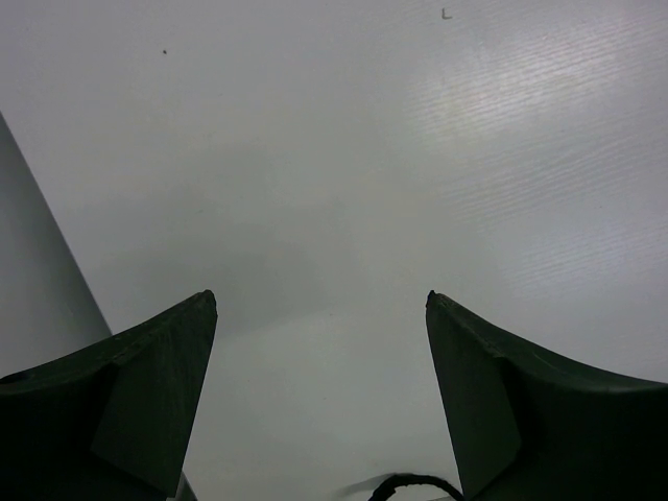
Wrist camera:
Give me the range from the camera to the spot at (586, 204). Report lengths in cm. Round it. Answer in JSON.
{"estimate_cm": 32}
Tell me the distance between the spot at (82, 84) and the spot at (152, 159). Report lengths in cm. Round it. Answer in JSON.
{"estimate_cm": 8}
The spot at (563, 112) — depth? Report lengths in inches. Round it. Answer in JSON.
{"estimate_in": 12}
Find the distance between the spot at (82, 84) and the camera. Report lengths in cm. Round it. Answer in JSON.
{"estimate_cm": 32}
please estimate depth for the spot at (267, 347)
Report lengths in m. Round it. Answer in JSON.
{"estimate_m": 0.38}
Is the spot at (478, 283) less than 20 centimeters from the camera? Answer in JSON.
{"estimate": false}
